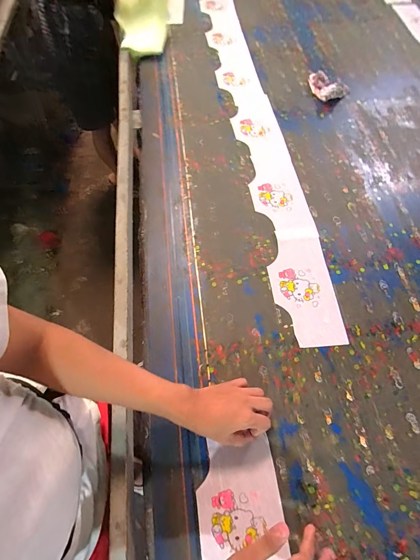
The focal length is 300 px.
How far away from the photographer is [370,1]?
1328 millimetres

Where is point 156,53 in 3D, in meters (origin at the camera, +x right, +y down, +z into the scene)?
(-0.194, -0.814, 1.074)

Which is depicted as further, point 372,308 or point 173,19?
point 173,19

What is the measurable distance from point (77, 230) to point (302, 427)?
1891mm

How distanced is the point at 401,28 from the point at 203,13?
31.48 inches

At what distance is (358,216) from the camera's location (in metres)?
0.766

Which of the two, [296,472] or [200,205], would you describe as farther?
[200,205]

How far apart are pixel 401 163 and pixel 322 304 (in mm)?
534

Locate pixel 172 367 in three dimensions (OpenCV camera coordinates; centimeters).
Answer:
(-7.5, 17.7, 60.2)

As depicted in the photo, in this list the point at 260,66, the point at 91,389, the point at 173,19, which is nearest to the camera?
the point at 91,389

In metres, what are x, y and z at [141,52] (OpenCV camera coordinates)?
(-0.246, -0.819, 1.073)

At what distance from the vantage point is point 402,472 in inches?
20.31

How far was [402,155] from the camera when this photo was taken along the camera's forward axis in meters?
0.873

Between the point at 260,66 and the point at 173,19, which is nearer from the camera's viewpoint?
the point at 260,66

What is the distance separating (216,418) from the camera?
46.8 cm

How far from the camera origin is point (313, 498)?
495 millimetres

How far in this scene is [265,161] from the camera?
838 mm

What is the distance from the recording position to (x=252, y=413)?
476 millimetres

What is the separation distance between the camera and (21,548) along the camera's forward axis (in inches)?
11.22

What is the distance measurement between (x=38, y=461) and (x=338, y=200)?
810mm

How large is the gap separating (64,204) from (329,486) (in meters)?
2.243

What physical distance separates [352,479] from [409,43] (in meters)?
1.498

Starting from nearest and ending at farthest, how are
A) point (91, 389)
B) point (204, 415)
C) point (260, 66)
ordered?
point (91, 389), point (204, 415), point (260, 66)
